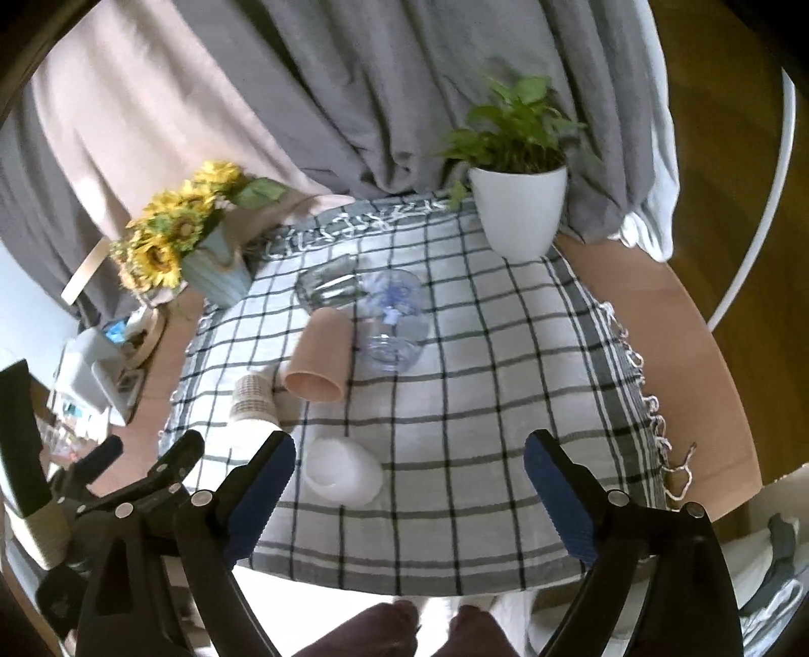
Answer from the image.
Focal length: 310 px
**Question:** If you widened the canvas to add room next to the tan cup near (x=313, y=354) on the side away from the white potted plant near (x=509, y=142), which edge would you extend, left or right?
**Answer:** left

**Question:** Sweeping your gaze from the left side of the picture, which of the white potted plant or the white cup near (x=341, y=471) would you notice earlier?
**Answer:** the white cup

